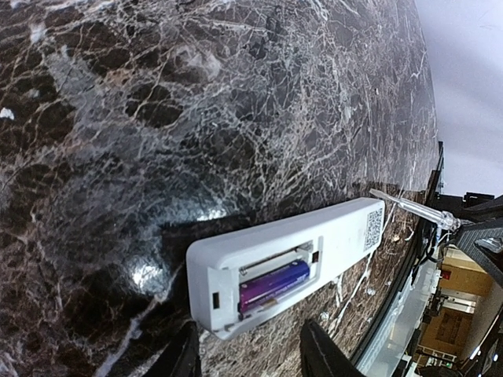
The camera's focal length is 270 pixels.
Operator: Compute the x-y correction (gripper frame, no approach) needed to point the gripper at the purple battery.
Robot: Move the gripper 0.6 cm right and 1.2 cm up.
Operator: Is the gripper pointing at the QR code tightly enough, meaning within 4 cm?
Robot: No
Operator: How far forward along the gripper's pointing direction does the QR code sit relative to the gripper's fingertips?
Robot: Approx. 7.8 cm.
